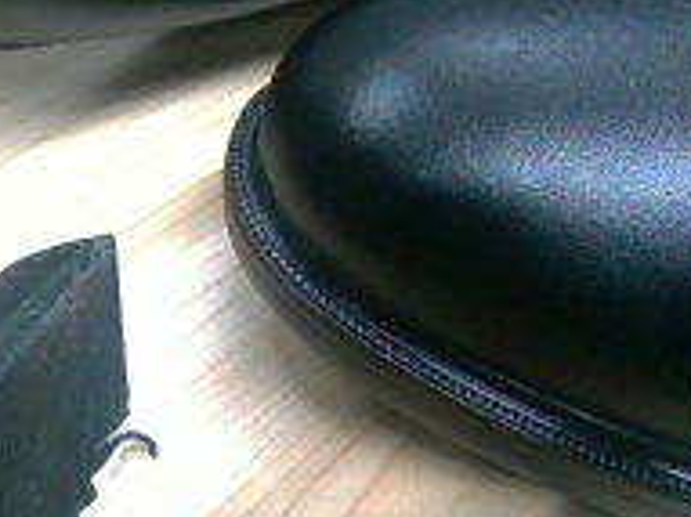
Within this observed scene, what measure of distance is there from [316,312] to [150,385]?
4.6 cm

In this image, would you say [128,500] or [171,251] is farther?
[171,251]

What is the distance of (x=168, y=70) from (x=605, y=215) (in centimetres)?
11.4

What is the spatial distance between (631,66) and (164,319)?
88 millimetres

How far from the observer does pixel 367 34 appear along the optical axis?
0.109 metres

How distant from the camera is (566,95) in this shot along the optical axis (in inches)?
3.91

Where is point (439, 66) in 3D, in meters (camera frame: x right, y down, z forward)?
(0.012, -0.025, 0.102)

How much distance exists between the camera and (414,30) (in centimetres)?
10.7

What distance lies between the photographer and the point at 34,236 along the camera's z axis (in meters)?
0.150

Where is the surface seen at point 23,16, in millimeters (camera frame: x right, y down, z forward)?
(-58, -44, 142)

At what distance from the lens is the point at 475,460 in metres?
0.130

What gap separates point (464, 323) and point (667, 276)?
0.024 meters

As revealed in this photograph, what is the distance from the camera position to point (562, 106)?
0.099 meters

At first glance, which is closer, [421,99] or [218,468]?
[421,99]

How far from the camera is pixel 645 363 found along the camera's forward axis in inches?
3.68

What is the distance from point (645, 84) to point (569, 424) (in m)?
0.044

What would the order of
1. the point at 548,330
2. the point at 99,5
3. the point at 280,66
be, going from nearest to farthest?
the point at 548,330, the point at 280,66, the point at 99,5

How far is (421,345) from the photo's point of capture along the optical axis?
0.100 meters

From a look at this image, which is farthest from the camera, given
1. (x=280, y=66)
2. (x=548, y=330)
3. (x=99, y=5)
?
(x=99, y=5)

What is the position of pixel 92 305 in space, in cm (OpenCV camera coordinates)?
(-2.9, 0.5, 9.0)

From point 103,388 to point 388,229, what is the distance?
0.039 meters

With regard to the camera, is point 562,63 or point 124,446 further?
point 124,446

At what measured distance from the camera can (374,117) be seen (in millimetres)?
100
